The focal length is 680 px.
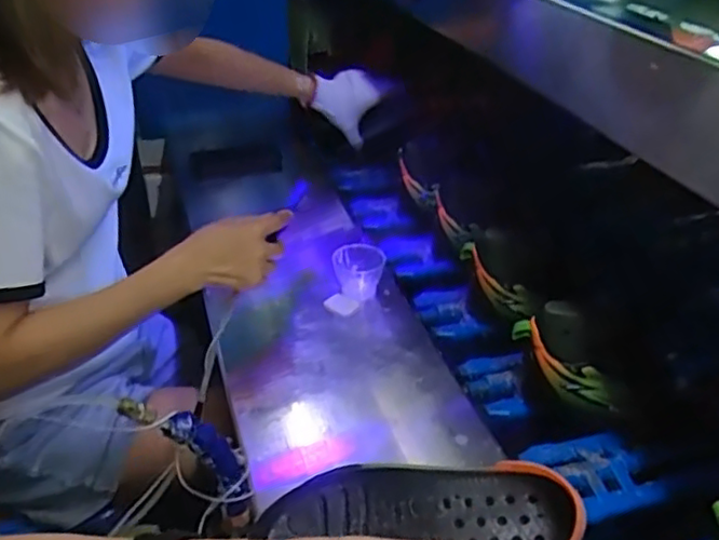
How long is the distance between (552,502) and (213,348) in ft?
1.25

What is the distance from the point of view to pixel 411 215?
1004 mm

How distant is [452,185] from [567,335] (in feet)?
1.05

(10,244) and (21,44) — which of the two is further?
(10,244)

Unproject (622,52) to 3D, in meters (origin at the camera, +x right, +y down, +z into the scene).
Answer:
(0.324, -0.268, 0.841)

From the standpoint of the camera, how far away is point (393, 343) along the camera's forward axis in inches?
29.53

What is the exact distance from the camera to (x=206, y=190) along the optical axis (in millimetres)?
1173

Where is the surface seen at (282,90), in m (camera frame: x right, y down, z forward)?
(-0.112, -0.262, 0.994)

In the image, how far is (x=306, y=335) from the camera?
757 millimetres

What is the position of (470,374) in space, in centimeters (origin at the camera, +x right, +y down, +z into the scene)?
(12.4, 11.6, 76.2)

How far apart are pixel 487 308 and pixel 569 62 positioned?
32.9 centimetres

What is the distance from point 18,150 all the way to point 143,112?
484 millimetres

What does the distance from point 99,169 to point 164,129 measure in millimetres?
427

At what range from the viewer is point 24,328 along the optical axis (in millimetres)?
634

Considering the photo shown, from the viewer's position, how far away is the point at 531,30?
838 mm

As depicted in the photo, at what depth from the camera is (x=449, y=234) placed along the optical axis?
0.89 meters

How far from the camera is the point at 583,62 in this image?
85.9 centimetres

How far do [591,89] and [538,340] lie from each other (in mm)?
386

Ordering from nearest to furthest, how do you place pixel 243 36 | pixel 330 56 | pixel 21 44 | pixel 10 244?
pixel 21 44, pixel 10 244, pixel 330 56, pixel 243 36

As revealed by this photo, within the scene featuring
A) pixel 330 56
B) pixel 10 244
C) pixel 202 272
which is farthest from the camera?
pixel 330 56

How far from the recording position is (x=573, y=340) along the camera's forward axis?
66.7 cm

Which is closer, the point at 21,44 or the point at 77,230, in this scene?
the point at 21,44

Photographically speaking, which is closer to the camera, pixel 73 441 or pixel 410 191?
pixel 73 441
